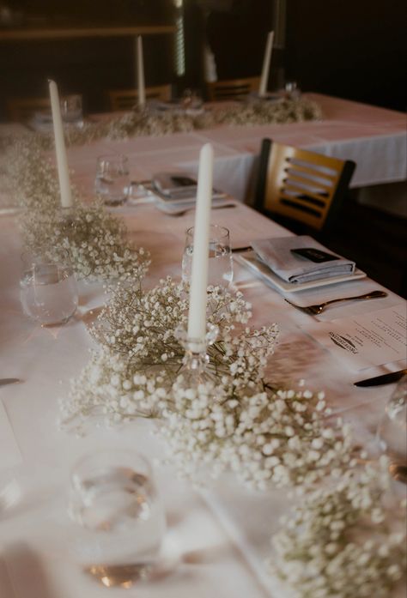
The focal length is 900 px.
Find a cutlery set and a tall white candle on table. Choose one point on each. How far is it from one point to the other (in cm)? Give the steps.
Cutlery set: pixel (324, 305), depth ≈ 138.0 cm
Tall white candle on table: pixel (200, 248), depth ≈ 102.3 cm
Gap across the image ≈ 20.0 cm
Depth gap = 138.0 - 102.3 = 35.7 cm
Straight-line distance = √(gap across the image² + depth gap²) = √(20.0² + 35.7²) = 40.9 cm
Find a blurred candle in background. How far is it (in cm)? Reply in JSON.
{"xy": [60, 147], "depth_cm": 152.1}
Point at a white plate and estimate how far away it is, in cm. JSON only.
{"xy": [283, 284], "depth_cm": 143.2}
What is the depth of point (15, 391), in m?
1.187
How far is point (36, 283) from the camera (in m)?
1.306
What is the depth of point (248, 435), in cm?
100.6
